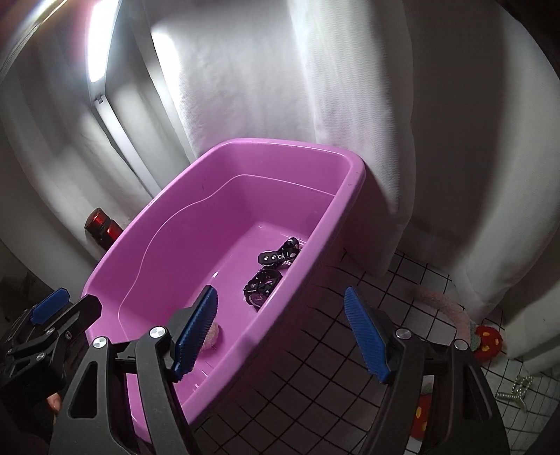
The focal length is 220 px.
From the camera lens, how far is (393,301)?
0.947 ft

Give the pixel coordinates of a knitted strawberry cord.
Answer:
(469, 329)

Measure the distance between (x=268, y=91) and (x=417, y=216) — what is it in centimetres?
28.5

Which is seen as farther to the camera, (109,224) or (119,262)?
(109,224)

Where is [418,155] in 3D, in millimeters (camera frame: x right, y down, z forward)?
(163, -98, 204)

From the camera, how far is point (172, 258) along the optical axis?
320 mm

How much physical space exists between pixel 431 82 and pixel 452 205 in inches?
6.26

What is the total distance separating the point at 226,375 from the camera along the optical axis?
11.4 centimetres

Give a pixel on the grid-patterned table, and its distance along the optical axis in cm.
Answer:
[326,350], 27.3 cm

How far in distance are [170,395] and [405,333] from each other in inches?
3.46

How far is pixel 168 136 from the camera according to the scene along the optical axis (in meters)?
0.460

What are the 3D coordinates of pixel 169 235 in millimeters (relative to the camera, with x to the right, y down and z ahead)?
(-174, -5, 305)

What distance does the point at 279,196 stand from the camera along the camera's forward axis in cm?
35.4

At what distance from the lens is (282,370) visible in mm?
268

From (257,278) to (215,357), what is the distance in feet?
0.495

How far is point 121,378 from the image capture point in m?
0.054

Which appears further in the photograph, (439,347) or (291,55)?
(291,55)

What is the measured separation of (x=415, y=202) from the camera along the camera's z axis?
25.7 centimetres

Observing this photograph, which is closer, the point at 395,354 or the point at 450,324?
the point at 395,354
